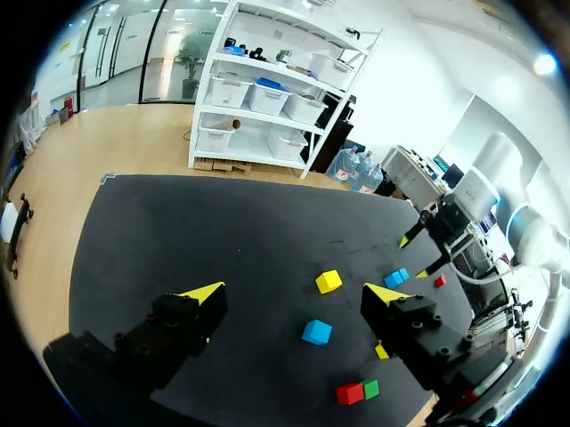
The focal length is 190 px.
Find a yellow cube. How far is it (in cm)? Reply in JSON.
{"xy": [329, 280], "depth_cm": 30.2}
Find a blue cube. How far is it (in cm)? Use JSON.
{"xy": [317, 331], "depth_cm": 23.2}
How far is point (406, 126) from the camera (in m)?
2.145
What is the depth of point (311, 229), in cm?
40.8
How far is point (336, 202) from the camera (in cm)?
52.4
